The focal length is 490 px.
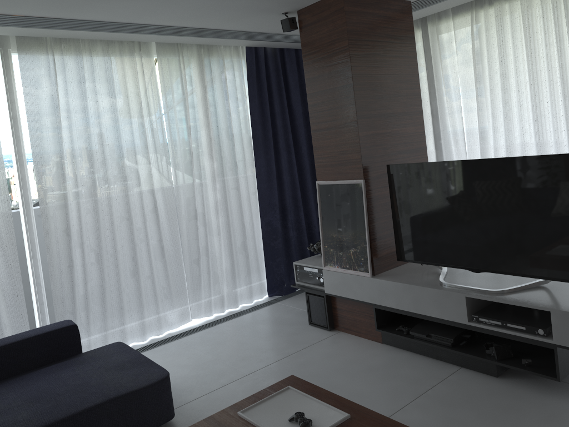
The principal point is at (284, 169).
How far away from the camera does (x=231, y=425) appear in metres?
2.11

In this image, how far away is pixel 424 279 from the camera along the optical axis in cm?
332

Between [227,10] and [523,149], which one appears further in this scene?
[523,149]

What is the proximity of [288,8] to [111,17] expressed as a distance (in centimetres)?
129

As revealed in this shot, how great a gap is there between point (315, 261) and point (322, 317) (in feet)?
1.57

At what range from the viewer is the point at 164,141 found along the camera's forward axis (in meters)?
4.37

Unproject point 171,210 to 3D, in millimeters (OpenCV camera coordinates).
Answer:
(-1012, 365, 4393)

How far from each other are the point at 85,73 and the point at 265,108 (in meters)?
1.78

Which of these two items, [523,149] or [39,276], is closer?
[39,276]

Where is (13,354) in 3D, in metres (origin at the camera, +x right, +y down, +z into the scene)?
(-1.68, 1.15, 3.04)

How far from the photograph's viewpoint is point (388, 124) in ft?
12.2

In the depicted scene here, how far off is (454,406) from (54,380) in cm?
226

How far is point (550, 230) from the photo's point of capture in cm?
270

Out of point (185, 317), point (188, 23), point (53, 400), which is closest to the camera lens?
point (53, 400)

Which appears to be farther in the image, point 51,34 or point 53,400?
point 51,34

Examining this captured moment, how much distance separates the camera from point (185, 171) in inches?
178

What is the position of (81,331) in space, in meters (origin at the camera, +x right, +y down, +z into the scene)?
(-1.61, 1.28, 3.89)

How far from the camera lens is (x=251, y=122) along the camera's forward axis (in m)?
4.96

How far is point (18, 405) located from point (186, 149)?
2.44 metres

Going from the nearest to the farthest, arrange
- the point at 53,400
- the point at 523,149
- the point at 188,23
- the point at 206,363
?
the point at 53,400 → the point at 206,363 → the point at 188,23 → the point at 523,149

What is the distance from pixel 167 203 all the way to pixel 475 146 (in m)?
2.83

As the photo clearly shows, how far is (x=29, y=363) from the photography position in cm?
310

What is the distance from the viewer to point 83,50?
13.1ft
